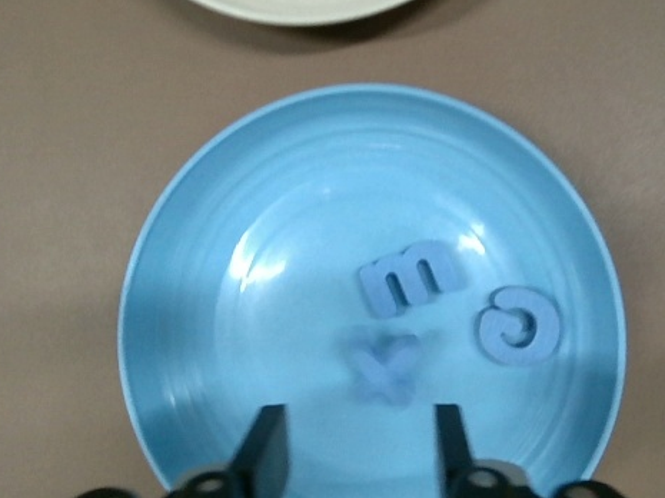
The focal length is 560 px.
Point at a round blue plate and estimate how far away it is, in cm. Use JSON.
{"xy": [222, 242], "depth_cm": 24.7}
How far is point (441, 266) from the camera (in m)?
0.236
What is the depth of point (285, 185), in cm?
24.6
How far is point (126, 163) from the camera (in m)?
0.262
